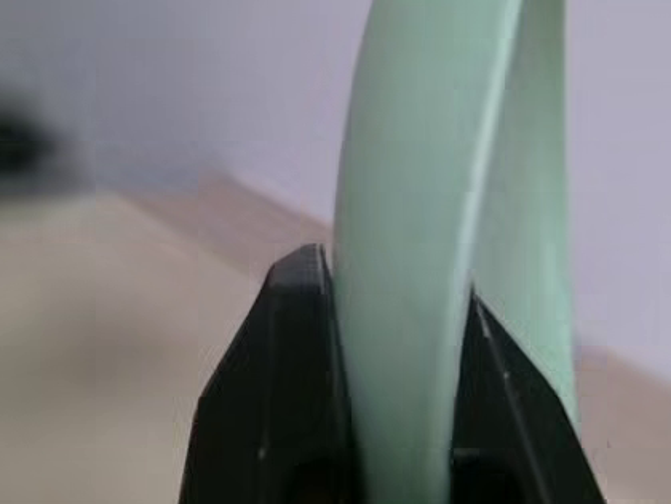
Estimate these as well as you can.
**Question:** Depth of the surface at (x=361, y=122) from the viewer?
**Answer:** 6.7cm

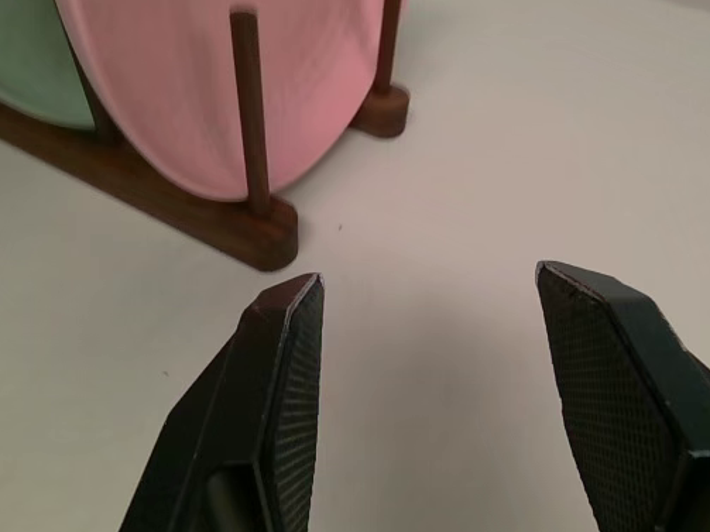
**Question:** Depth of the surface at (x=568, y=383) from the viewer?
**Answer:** 8.7cm

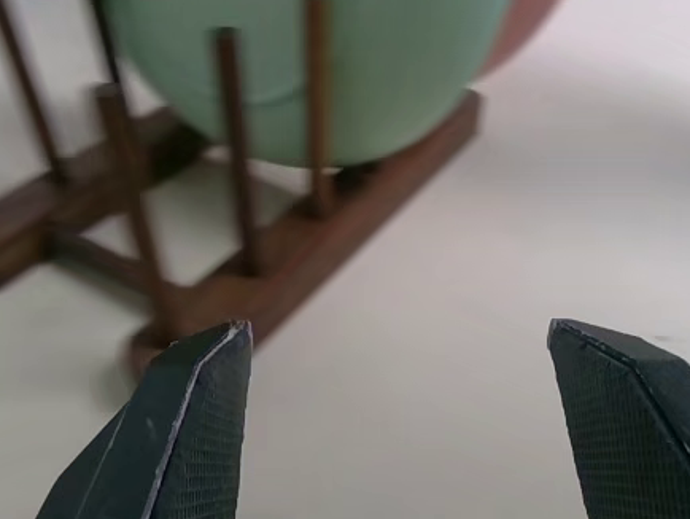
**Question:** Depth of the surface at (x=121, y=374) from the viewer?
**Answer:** 19.8cm

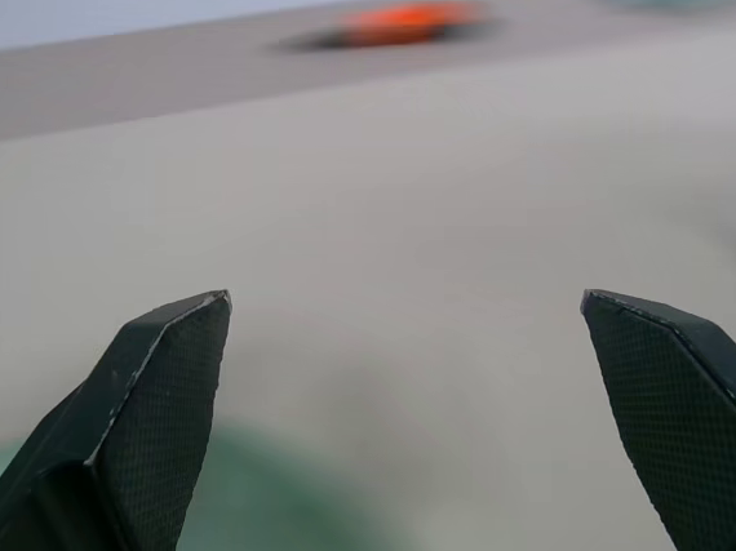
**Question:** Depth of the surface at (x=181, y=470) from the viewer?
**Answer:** 7.6cm

